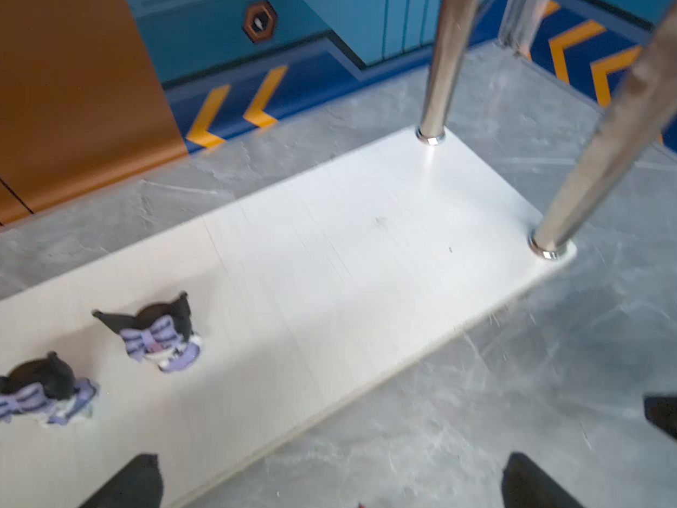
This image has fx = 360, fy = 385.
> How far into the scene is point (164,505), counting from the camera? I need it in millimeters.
210
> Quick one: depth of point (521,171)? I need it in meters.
0.457
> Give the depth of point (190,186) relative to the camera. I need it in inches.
17.7
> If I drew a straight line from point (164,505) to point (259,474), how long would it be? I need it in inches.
3.2
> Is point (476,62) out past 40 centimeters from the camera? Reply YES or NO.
YES
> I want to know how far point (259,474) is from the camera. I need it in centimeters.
27.6
